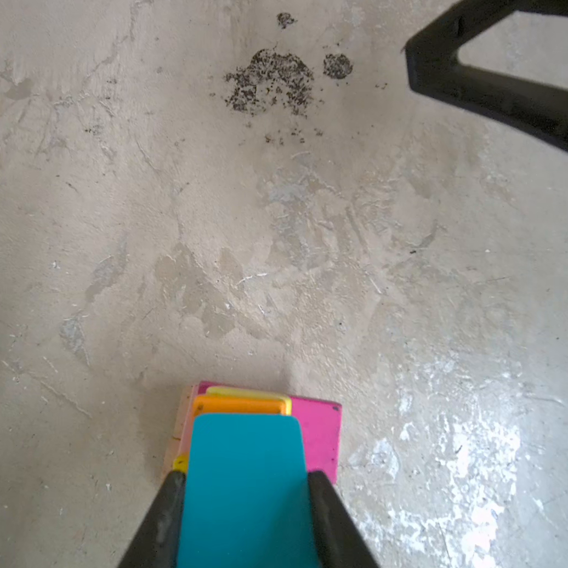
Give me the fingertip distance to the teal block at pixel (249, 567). Approximately 20 mm
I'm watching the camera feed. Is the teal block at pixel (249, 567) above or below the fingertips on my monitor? Below
